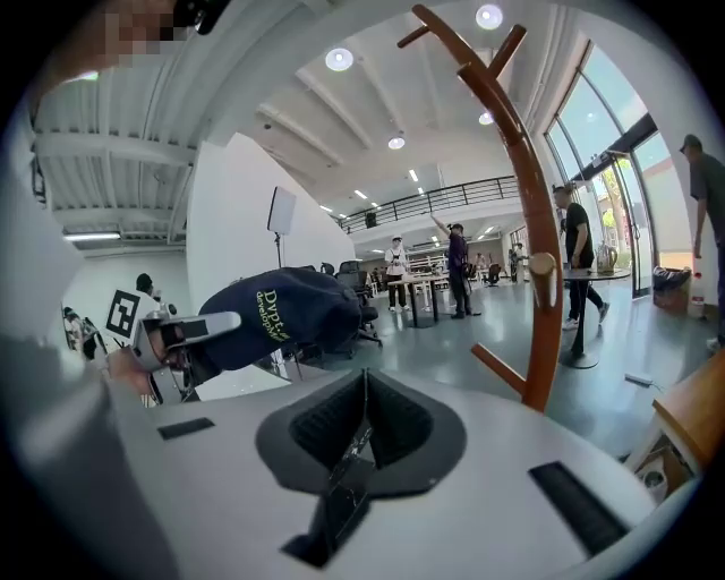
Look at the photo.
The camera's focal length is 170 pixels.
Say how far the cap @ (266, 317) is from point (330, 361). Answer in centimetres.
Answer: roughly 186.6 cm
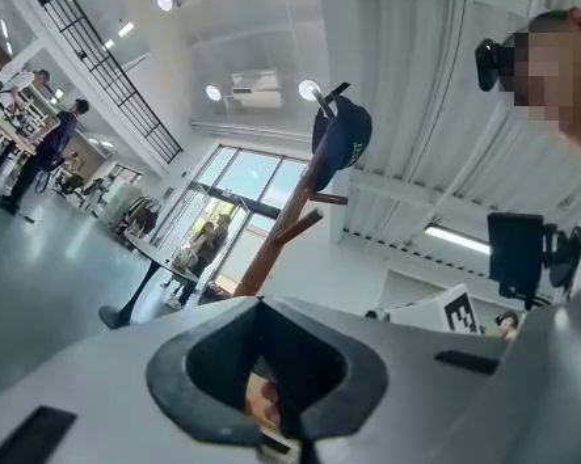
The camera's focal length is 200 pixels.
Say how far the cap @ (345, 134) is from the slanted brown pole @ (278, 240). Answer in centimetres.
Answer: roughly 25.6 cm
